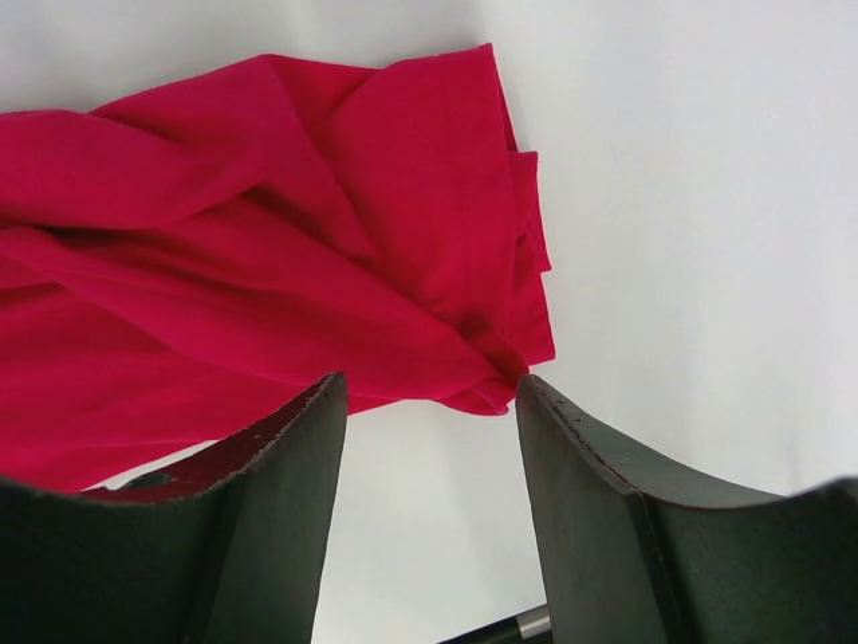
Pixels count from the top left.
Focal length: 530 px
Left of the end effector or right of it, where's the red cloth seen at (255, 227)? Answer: Left.
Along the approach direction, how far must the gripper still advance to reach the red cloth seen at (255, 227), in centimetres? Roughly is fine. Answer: 9cm.
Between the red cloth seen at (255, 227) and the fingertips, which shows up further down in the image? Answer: The fingertips.
